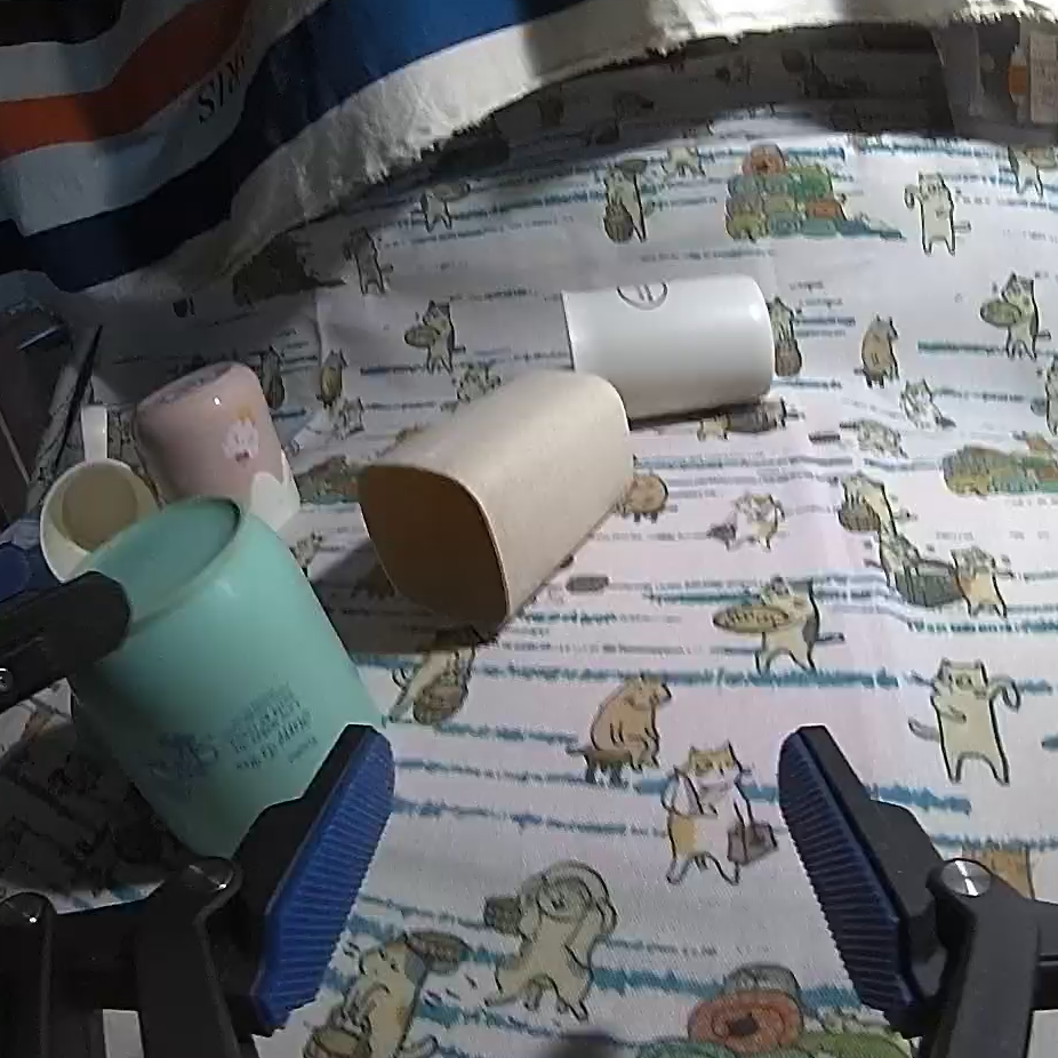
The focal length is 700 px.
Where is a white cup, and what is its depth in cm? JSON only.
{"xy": [668, 343], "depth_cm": 35.8}
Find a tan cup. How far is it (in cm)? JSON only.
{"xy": [497, 491], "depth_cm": 23.8}
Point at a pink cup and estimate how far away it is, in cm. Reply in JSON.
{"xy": [223, 446], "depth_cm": 33.5}
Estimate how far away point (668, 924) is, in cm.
15.8
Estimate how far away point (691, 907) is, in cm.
16.1
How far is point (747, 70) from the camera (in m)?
0.460
